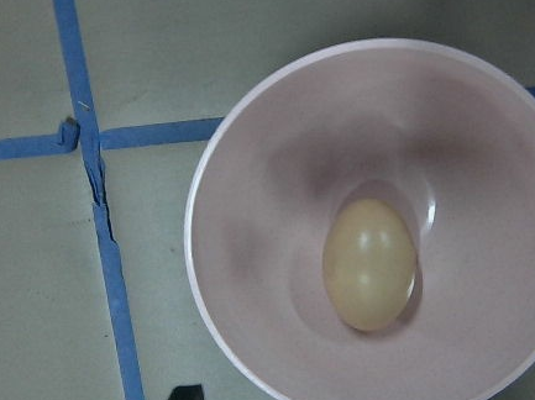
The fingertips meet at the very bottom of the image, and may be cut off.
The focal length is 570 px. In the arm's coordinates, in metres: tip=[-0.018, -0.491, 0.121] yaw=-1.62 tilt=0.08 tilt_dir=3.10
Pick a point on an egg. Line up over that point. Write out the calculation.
Egg: pixel (370, 251)
Going straight down, the gripper lands at: (359, 287)
Error right in the image ≈ 0.004 m
Error up in the image ≈ 0.015 m
Image right, in the arm's axes = (cos(yaw), sin(yaw)) = (cos(-1.62), sin(-1.62)) = (-0.049, -0.999)
Image up, in the arm's axes = (-sin(yaw), cos(yaw)) = (0.999, -0.049)
Move = error right * image right + error up * image up = 0.004 * (-0.049, -0.999) + 0.015 * (0.999, -0.049) = (0.015, -0.005) m
Goal = tip + move = (-0.018, -0.491) + (0.015, -0.005) = (-0.003, -0.496) m
Length of the move = sqrt(0.015^2 + (-0.005)^2) = 0.016 m
Lined up before the move (within 0.02 m)? 0.016 < 0.02, so yes
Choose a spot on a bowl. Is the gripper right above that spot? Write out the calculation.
Bowl: pixel (414, 125)
Going straight down, the gripper lands at: (359, 287)
Error right in the image ≈ 0.027 m
Error up in the image ≈ 0.067 m
Image right, in the arm's axes = (cos(yaw), sin(yaw)) = (cos(-1.62), sin(-1.62)) = (-0.049, -0.999)
Image up, in the arm's axes = (-sin(yaw), cos(yaw)) = (0.999, -0.049)
Move = error right * image right + error up * image up = 0.027 * (-0.049, -0.999) + 0.067 * (0.999, -0.049) = (0.066, -0.030) m
Goal = tip + move = (-0.018, -0.491) + (0.066, -0.030) = (0.048, -0.521) m
Length of the move = sqrt(0.066^2 + (-0.030)^2) = 0.072 m
Lined up (within 0.02 m)? 0.072 >= 0.02, so no
